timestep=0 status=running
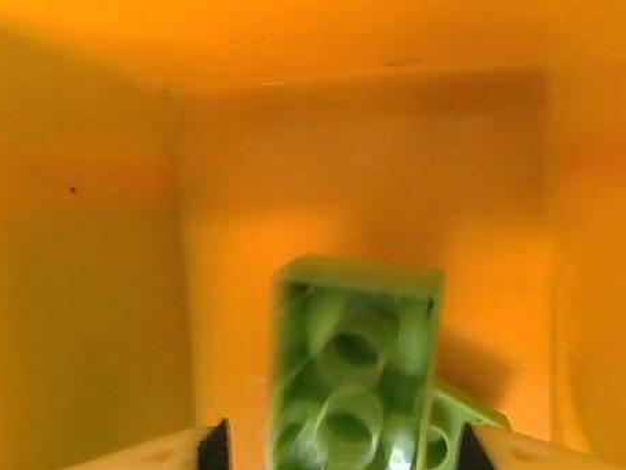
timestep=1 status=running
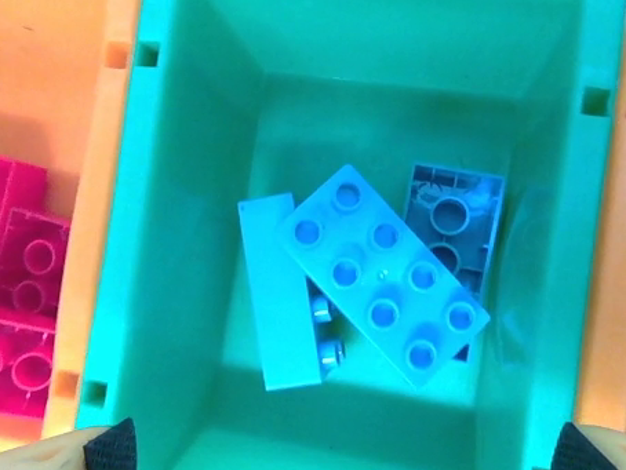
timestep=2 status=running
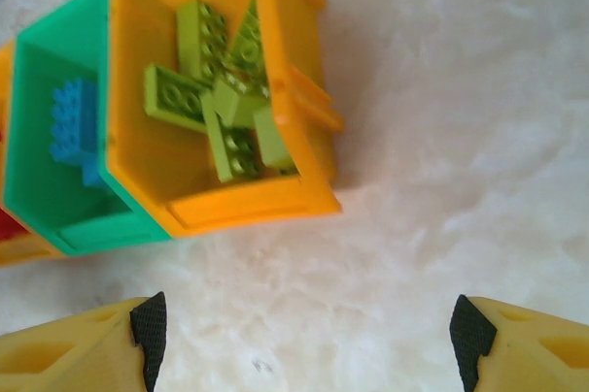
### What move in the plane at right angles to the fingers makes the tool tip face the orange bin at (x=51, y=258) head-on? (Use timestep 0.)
left 5.7 centimetres; up 2.4 centimetres

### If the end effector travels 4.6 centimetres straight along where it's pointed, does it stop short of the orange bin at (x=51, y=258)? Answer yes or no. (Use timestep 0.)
no

